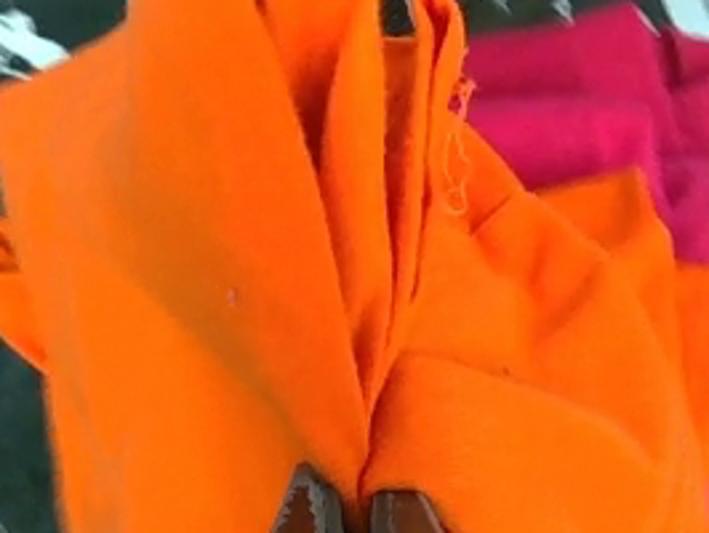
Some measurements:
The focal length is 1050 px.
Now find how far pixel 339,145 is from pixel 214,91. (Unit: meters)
0.02 meters.

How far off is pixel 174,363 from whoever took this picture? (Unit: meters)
0.15 meters.

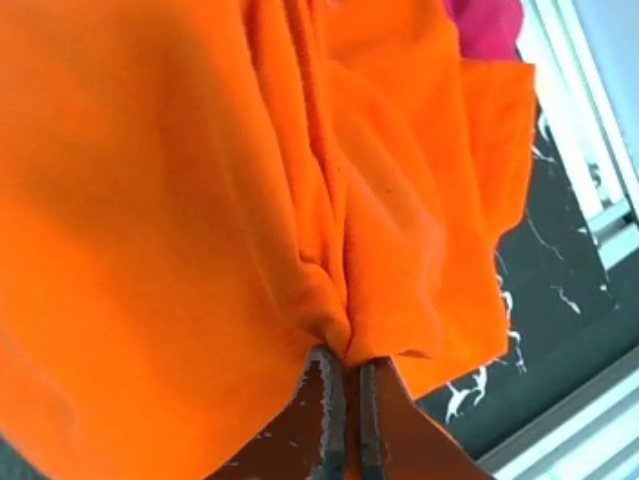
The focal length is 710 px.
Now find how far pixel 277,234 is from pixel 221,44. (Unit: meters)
0.04 meters.

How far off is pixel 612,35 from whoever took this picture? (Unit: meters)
0.43 meters.

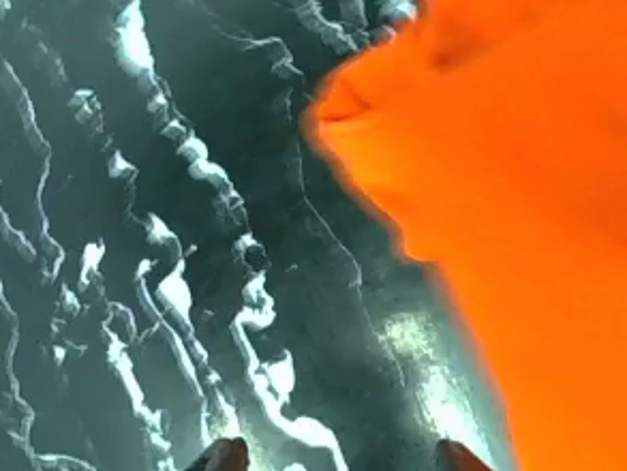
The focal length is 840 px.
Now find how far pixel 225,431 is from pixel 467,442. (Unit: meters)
0.11 meters.

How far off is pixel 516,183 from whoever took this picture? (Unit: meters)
0.20 meters.

